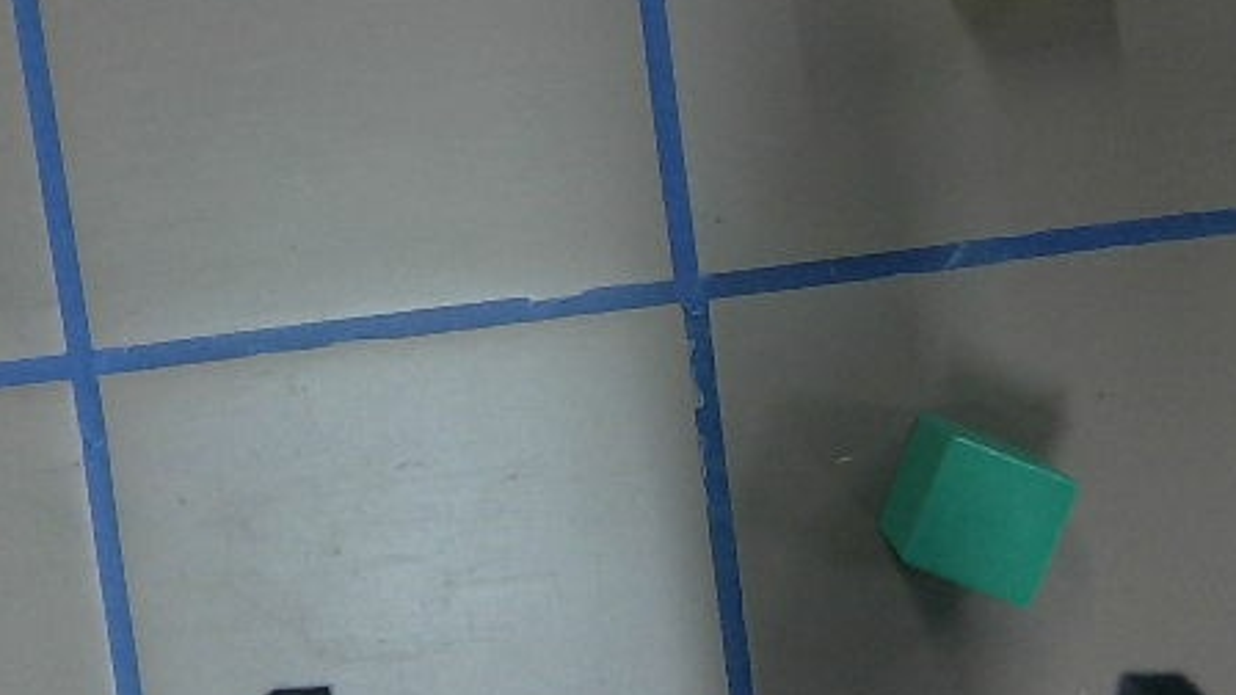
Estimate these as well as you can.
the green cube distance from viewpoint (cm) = 45.2
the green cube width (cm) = 6.2
